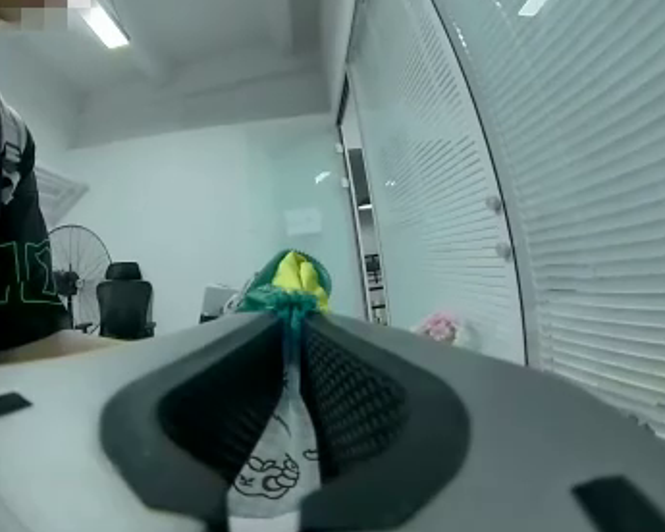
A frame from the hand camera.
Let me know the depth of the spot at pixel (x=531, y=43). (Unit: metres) Roughly 0.354 metres.
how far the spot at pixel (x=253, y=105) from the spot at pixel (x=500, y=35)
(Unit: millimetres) Roughly 2593 millimetres.
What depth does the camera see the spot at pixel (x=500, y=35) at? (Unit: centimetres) Roughly 41.0 centimetres.
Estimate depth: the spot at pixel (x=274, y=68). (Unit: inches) Roughly 97.8 inches.
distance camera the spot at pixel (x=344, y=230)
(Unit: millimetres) Roughly 2490 millimetres.
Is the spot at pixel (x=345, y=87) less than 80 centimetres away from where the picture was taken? No.
